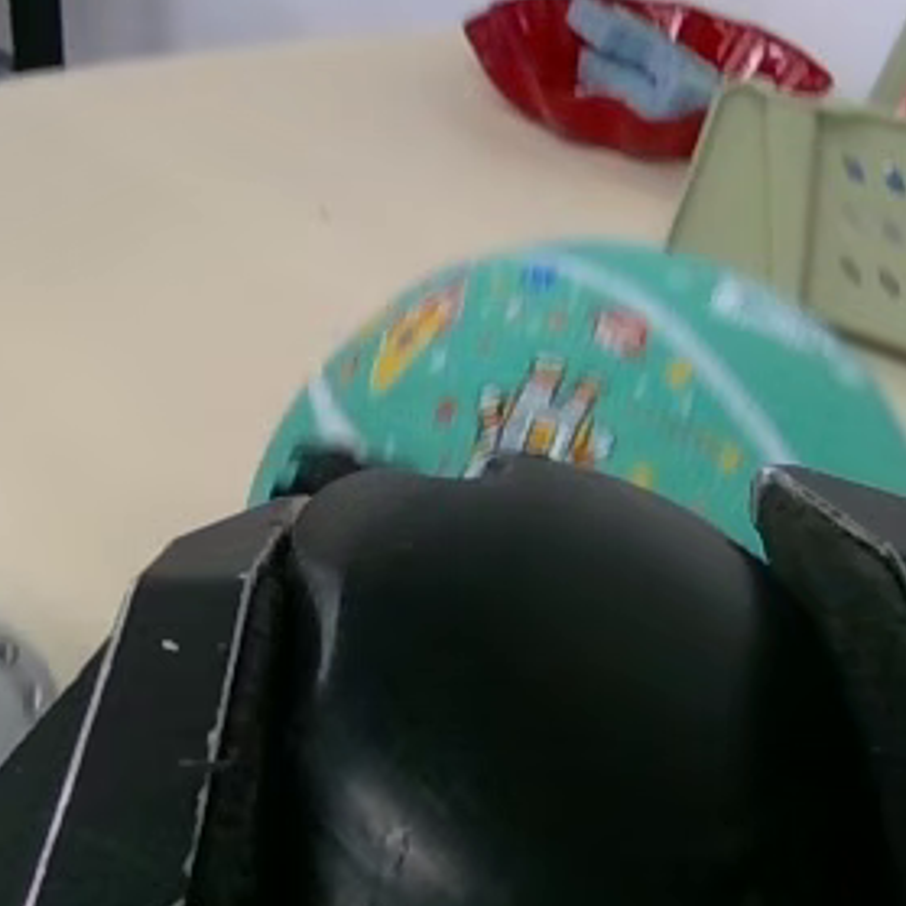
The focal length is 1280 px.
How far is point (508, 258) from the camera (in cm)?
30.6
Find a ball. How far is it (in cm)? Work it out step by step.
Pixel: (595, 365)
Edge pixels: (330, 360), (898, 418)
Apparent size = sqrt((898 - 330)**2 + (418 - 360)**2) = 571 px
Physical size ~ 13.0 cm
Depth = focal length * physical size / apparent size = 1280 * 13.0 / 571 = 29.1 cm
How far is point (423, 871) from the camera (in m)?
0.065
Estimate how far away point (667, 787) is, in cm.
6.7
